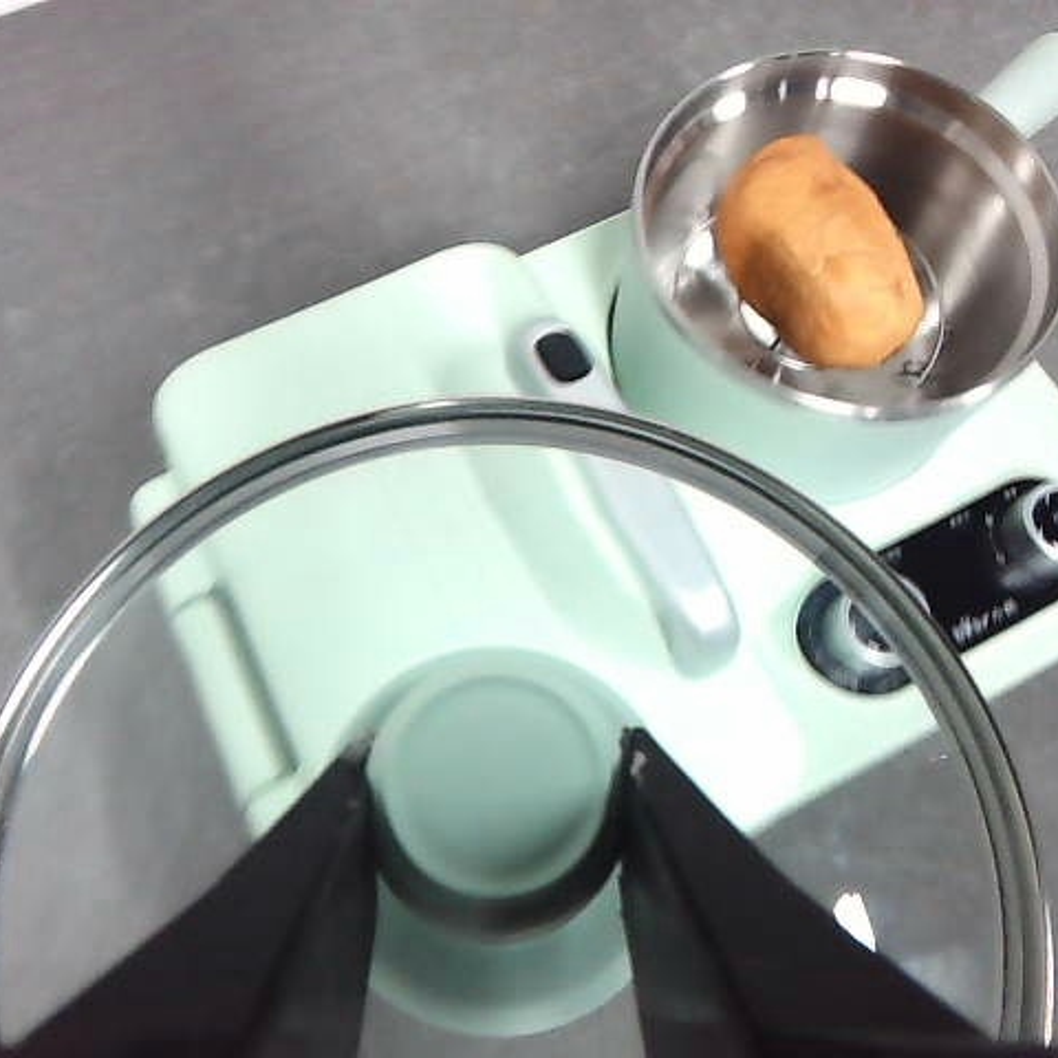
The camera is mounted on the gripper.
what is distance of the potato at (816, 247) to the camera 35.9 cm.
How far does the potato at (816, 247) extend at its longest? 9.0 cm.
